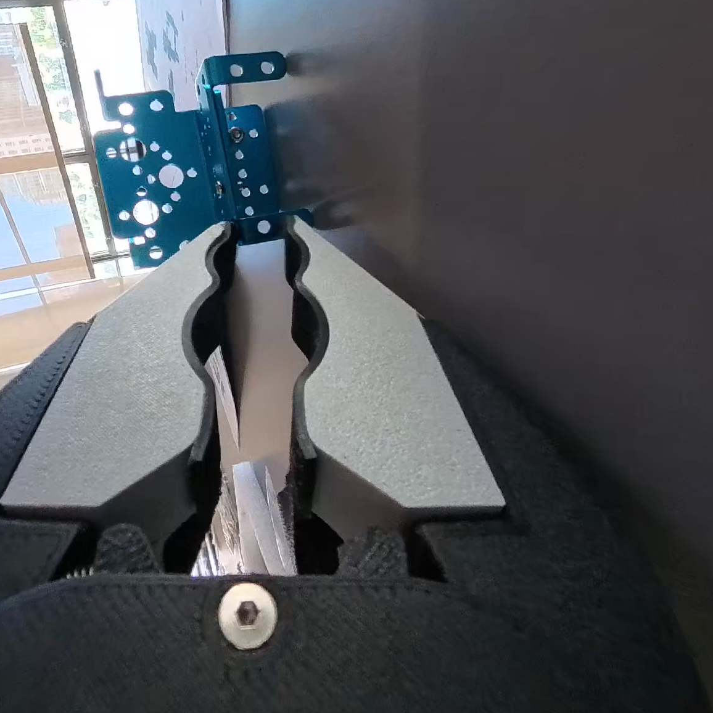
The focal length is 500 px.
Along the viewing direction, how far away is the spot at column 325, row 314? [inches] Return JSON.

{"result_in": 3.8}

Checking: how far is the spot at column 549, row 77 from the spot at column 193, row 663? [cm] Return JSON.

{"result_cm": 8.1}

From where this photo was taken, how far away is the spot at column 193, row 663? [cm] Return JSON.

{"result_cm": 5.1}

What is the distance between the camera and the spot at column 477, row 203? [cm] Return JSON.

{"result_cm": 8.8}

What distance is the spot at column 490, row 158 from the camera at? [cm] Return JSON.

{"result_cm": 8.2}

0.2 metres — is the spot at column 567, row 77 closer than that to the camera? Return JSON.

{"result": true}

